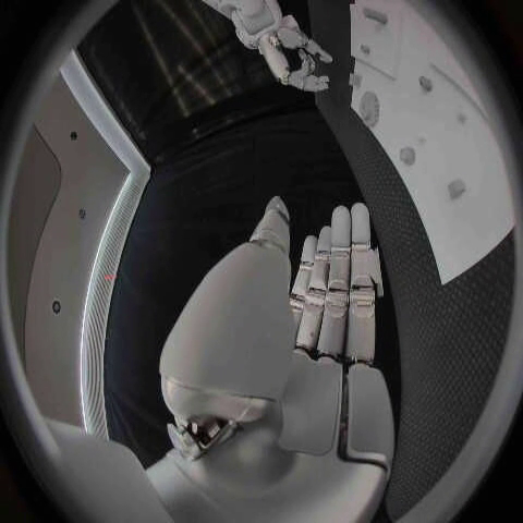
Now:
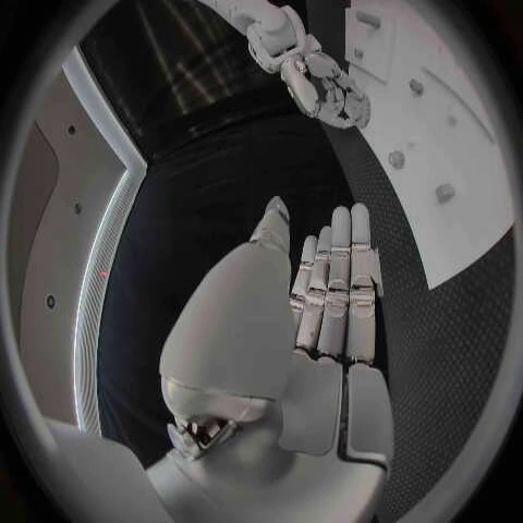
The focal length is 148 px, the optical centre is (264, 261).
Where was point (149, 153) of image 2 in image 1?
[152, 156]
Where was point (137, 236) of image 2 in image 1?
[142, 240]
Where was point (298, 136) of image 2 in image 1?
[301, 135]
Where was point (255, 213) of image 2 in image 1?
[261, 212]
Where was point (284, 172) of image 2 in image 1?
[289, 171]
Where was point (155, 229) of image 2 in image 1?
[159, 231]
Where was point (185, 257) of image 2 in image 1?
[191, 259]
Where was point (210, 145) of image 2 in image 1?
[213, 146]
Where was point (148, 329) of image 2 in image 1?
[155, 332]
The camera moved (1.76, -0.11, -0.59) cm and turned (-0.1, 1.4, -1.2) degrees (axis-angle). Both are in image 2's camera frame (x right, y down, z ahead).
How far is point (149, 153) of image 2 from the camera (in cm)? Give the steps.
In image 1: (152, 156)
Lens distortion: too large to triangulate
Depth by eye ≈ 112.4 cm
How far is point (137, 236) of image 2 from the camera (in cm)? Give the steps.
In image 1: (142, 240)
Lens distortion: too large to triangulate
Depth by eye ≈ 88.5 cm
